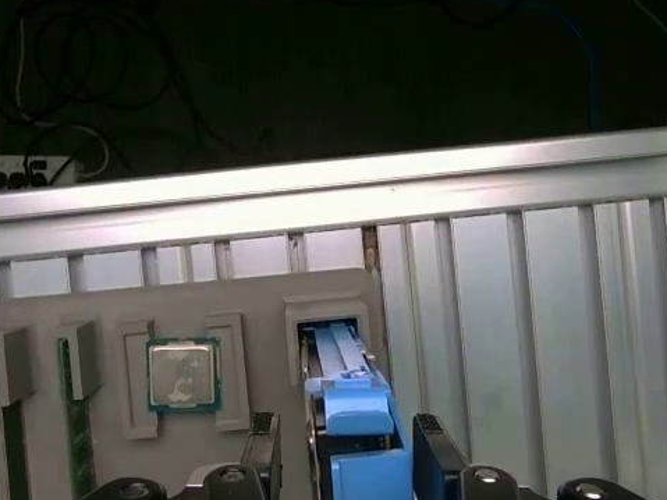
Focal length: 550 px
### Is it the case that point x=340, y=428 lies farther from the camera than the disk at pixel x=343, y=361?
no

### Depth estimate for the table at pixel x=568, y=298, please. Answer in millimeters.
approximately 307 mm

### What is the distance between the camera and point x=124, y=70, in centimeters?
approximately 109.7 cm

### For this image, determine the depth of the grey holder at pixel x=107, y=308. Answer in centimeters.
approximately 28.6 cm

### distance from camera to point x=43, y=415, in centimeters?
approximately 28.7 cm

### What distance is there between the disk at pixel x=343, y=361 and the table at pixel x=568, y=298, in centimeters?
approximately 17.1 cm

